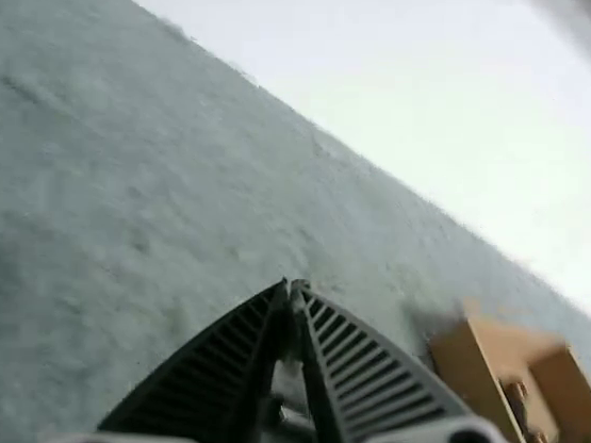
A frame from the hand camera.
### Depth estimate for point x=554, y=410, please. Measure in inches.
16.0 inches.

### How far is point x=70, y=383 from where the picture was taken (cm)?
18.9 centimetres.

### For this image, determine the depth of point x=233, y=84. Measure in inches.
16.5 inches.

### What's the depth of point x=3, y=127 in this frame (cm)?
24.5 centimetres.

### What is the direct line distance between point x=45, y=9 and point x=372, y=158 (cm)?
30.8 centimetres.

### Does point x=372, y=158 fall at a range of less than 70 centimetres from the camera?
Yes.

